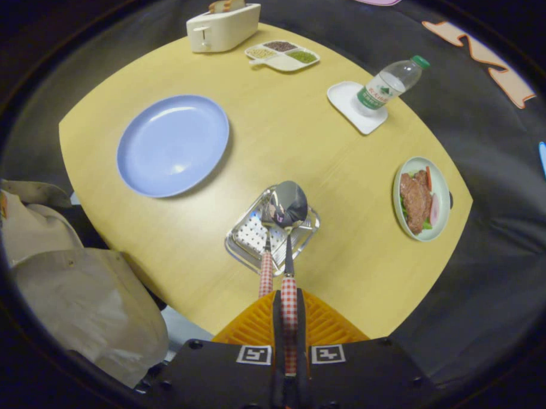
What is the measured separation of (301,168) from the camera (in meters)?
0.34

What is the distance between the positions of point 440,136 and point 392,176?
1.064ft

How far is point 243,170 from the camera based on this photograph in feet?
1.08

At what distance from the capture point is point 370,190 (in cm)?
34.4

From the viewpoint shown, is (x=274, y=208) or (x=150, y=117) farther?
(x=150, y=117)

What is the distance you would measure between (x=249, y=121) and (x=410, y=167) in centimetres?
35.0

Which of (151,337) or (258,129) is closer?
(151,337)

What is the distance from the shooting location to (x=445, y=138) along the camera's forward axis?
0.39 meters

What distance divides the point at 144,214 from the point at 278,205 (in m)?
0.26

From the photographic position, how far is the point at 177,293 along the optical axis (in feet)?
0.96

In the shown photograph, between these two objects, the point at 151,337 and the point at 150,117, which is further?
the point at 150,117

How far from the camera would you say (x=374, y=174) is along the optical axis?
1.141 ft

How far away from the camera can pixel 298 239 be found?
0.32 metres

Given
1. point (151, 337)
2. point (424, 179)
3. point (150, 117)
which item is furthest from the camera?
point (424, 179)

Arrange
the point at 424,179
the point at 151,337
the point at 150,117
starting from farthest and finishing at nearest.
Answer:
1. the point at 424,179
2. the point at 150,117
3. the point at 151,337

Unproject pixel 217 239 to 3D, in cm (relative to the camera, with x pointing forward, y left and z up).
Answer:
(31.3, 9.3, -6.6)

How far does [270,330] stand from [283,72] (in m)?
0.50

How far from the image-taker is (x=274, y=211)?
20.0cm

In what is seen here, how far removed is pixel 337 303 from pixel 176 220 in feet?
1.13

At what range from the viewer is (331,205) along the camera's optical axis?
33.6 centimetres

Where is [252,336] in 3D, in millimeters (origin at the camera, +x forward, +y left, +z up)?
(77, 12, -76)

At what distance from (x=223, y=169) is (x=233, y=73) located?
26.8cm

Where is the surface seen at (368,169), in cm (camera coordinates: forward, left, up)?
(34.8, -18.6, 8.1)
